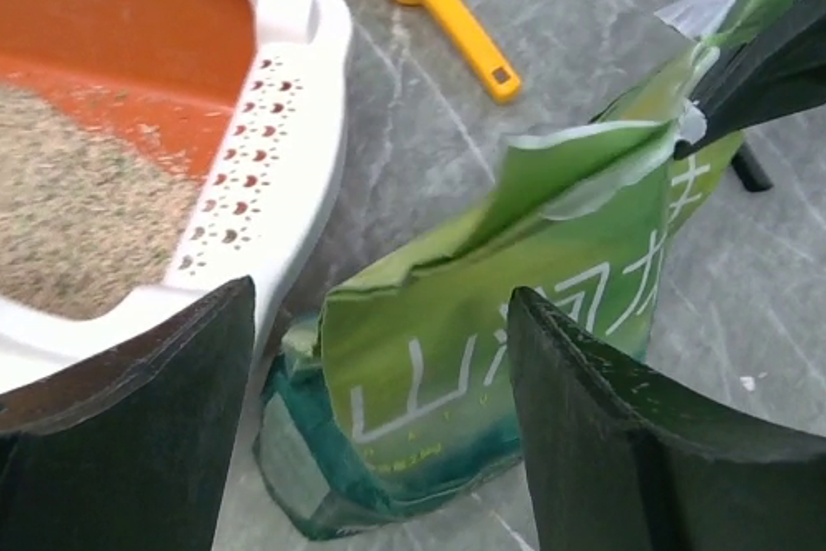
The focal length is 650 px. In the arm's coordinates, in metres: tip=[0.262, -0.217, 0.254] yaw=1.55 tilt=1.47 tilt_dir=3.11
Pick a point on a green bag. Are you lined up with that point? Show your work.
Green bag: at (388, 417)
Spot straight below the gripper: (376, 330)
Gap right in the picture ≈ 0.006 m
Gap up in the picture ≈ -0.011 m
Picture right, in the arm's axes = (cos(yaw), sin(yaw)) = (cos(1.55), sin(1.55)) = (0.021, 1.000)
Picture up, in the arm's axes = (-sin(yaw), cos(yaw)) = (-1.000, 0.021)
Move = gap right × picture right + gap up × picture up = 0.006 × (0.021, 1.000) + (-0.011) × (-1.000, 0.021) = (0.011, 0.006) m
Goal = tip + move = (0.262, -0.217) + (0.011, 0.006) = (0.273, -0.211) m
Distance to move = √(0.011² + 0.006²) = 0.013 m
Lined up (within 0.02 m)? 0.013 < 0.02, so yes
